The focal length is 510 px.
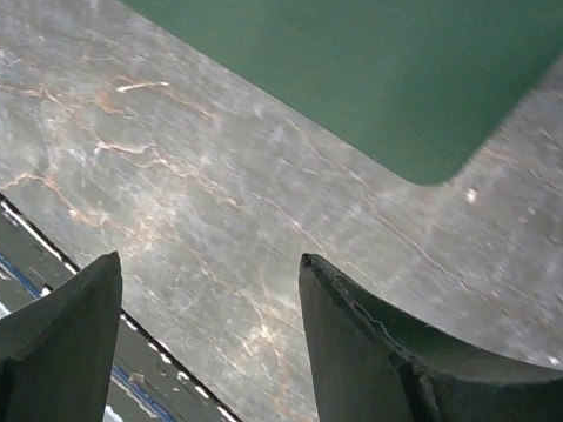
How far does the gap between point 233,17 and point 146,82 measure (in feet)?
0.198

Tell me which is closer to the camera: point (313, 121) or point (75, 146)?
point (313, 121)

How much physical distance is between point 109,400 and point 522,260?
334 millimetres

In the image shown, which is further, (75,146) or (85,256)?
(85,256)

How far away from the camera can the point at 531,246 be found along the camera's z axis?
20.3 centimetres

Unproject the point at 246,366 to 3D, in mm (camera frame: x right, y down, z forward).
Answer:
(-23, 95, 313)

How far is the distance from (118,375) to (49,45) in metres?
0.249

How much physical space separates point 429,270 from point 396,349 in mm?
152

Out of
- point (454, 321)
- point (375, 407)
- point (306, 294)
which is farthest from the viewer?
point (454, 321)

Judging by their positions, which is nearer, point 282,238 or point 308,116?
point 308,116

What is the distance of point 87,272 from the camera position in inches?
4.79

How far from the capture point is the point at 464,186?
20.3 cm

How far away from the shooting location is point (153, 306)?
0.326m

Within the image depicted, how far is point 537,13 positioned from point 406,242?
9.8 cm

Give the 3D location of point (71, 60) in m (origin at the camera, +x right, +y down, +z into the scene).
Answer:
(-0.111, -0.080, 0.256)

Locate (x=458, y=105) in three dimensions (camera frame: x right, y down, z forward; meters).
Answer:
(0.062, -0.038, 0.189)

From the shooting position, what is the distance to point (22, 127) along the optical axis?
298 millimetres

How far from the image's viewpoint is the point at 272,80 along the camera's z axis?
8.42 inches

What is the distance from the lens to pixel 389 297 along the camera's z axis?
0.243 m

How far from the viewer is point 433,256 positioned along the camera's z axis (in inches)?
8.78

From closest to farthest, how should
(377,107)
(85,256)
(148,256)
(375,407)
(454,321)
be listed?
(375,407) < (377,107) < (454,321) < (148,256) < (85,256)

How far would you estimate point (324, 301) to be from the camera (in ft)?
0.382

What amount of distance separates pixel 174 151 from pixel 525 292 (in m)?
0.168
